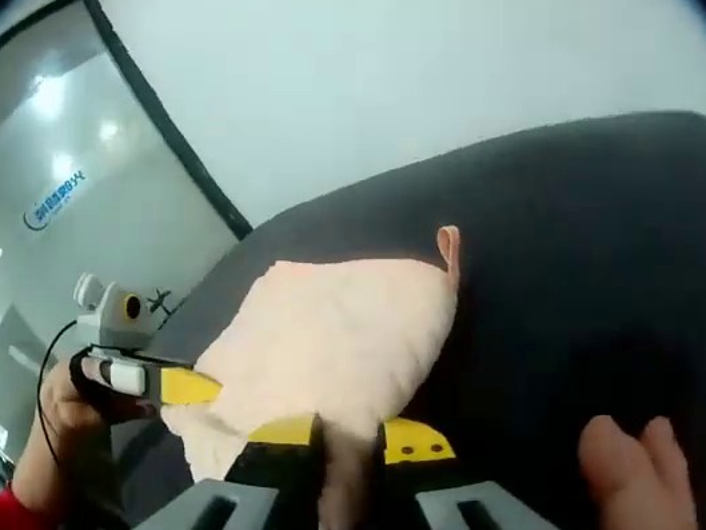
the depth at the surface at (x=513, y=305)? Give it in inches.
around 5.1 inches

Could you estimate how far the surface at (x=280, y=341) is from the camera? Give it in inches.
around 5.8 inches

How far does the surface at (x=294, y=103) lie from the point of view of this shot? Give it in inches.
around 20.2 inches

For the log: distance between the surface at (x=465, y=171) and the surface at (x=557, y=215)? Give it in inches.
around 6.7 inches

How far from the camera would you say the surface at (x=557, y=215) is? Give it in inches.
around 6.3 inches

how far between the surface at (x=292, y=323) and the surface at (x=513, y=305)
Give it in inches.
around 4.7 inches

Which of these two is further from the camera: the surface at (x=292, y=323), the surface at (x=590, y=301)?
the surface at (x=292, y=323)

